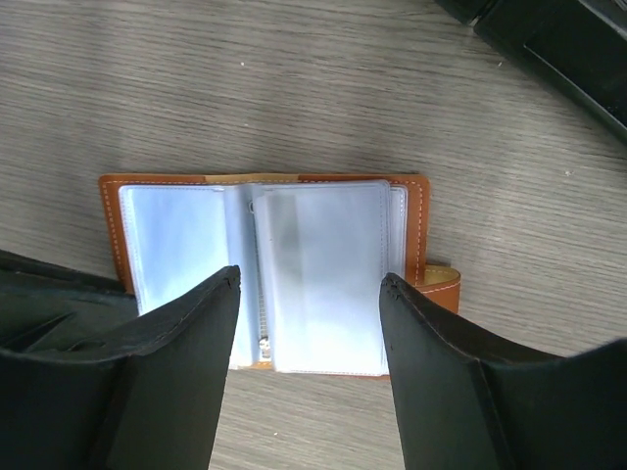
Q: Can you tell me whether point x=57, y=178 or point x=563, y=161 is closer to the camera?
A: point x=563, y=161
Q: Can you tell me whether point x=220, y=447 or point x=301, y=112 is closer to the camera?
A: point x=301, y=112
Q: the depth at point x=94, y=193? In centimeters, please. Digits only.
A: 19.5
